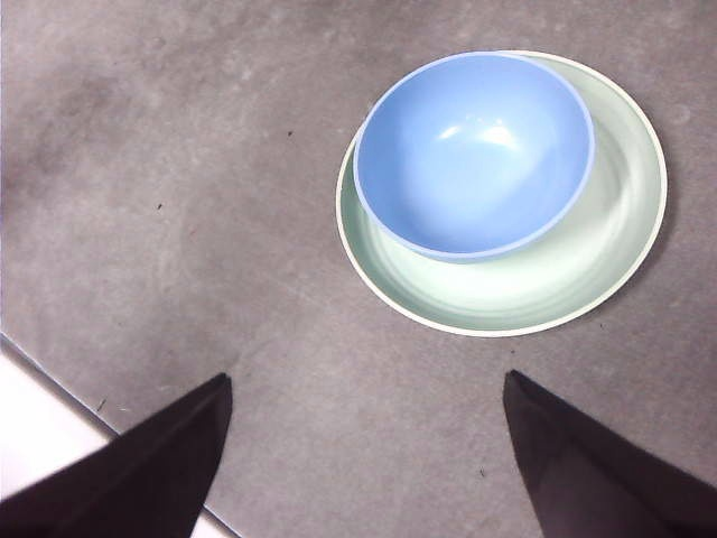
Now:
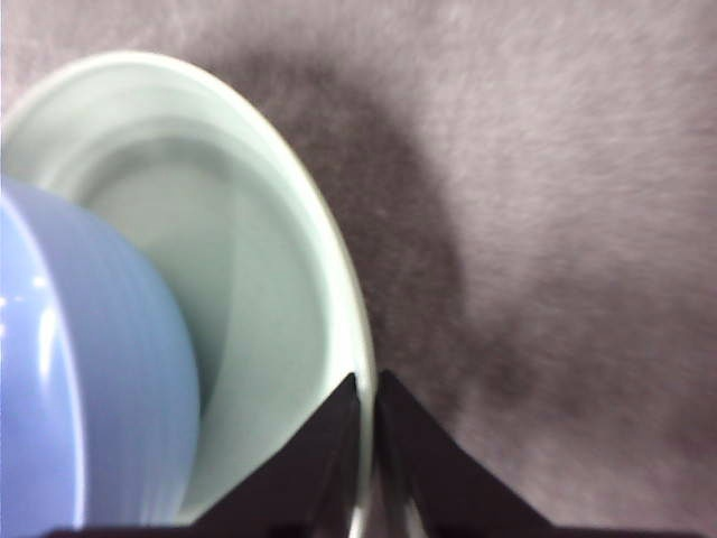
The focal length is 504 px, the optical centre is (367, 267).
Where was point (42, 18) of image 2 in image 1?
out of view
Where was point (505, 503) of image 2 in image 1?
on the gripper
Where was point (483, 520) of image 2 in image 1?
on the gripper
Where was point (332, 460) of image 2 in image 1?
on the gripper
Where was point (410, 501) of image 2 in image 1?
on the gripper
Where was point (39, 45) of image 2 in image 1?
out of view
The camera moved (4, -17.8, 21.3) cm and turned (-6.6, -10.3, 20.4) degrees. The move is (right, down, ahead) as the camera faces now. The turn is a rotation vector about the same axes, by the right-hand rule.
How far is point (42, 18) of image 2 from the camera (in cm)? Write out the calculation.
In image 1: out of view, so can't triangulate
Depth ≈ 26.5 cm
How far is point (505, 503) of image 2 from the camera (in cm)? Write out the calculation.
In image 1: it moves with the camera, so can't triangulate
Depth ≈ 7.0 cm
